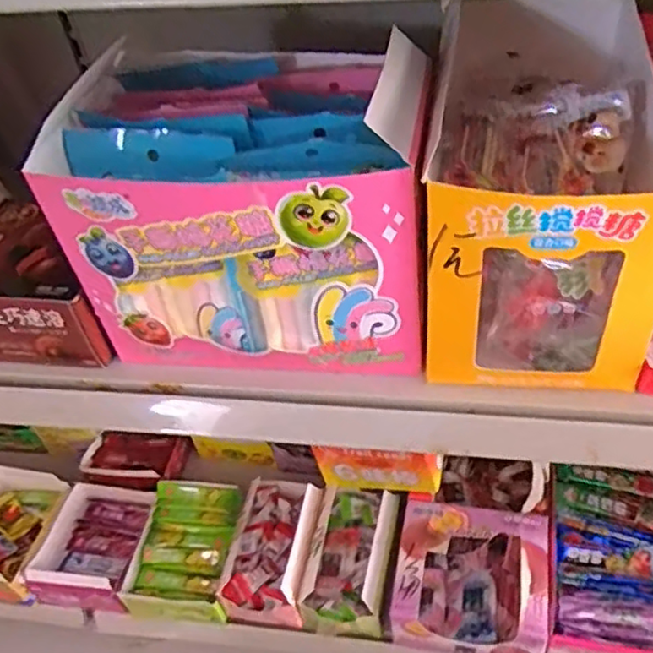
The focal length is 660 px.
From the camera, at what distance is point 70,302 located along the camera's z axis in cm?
45.9

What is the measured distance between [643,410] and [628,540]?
0.300 meters

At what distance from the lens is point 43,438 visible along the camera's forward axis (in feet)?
2.701

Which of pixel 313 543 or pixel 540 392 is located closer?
pixel 540 392

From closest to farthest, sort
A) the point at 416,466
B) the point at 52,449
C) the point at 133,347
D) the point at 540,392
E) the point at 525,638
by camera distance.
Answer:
the point at 540,392
the point at 133,347
the point at 525,638
the point at 416,466
the point at 52,449

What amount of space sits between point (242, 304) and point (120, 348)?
114 mm

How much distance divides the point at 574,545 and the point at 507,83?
17.71 inches

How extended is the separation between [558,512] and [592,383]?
30.6cm

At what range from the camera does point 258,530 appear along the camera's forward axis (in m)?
0.694

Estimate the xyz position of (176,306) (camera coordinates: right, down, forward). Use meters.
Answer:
(-0.102, -0.014, 0.461)

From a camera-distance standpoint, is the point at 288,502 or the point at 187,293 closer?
the point at 187,293

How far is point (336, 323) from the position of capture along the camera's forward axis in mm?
432

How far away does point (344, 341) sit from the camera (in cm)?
44.7

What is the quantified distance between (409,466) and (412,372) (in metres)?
0.219

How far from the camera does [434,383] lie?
0.456 metres

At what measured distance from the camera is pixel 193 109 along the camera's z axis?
429 mm

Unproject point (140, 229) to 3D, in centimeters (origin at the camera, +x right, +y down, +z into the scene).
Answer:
(-10.9, -5.7, 39.8)

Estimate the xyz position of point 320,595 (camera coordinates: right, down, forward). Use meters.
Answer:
(-0.006, 0.262, 0.640)

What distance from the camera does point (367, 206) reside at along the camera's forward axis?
0.368 metres

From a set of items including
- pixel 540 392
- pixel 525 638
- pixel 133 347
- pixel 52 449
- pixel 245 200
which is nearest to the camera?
pixel 245 200

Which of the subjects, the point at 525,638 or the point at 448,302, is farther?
the point at 525,638

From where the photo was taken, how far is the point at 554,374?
431 mm

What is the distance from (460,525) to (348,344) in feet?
0.937
